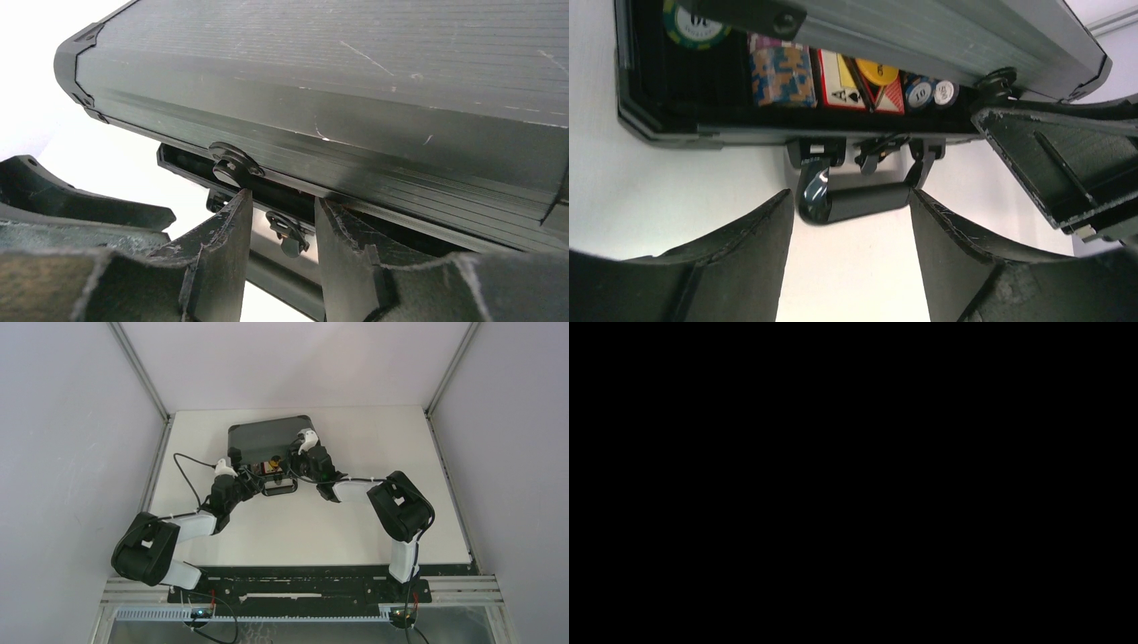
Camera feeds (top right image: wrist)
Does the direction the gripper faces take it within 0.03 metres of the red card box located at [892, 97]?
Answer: Nope.
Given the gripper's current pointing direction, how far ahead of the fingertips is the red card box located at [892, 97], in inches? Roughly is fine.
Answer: ~5 inches.
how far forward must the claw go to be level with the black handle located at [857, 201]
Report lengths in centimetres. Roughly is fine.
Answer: ~4 centimetres.
